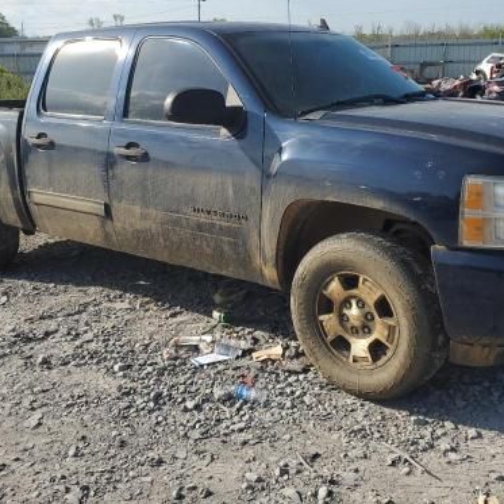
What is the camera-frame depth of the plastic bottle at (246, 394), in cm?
385.9
